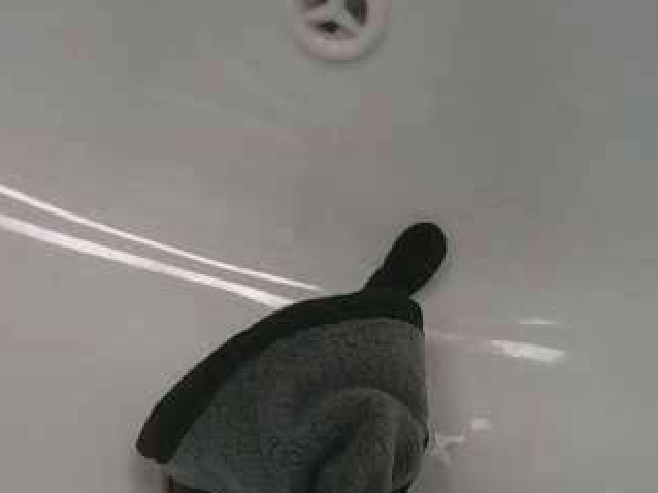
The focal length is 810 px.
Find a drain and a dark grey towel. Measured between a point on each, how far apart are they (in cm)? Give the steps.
Drain: at (337, 5), depth ≈ 22.0 cm
Dark grey towel: at (300, 415), depth ≈ 19.1 cm
Offset across the image ≈ 11.0 cm
Depth offset = 22.0 − 19.1 = 2.9 cm
Total distance = √(offset across the image² + depth offset²) = √(11.0² + 2.9²) = 11.4 cm
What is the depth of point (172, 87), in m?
0.25
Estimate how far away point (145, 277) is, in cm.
26.6
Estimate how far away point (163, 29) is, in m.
0.24
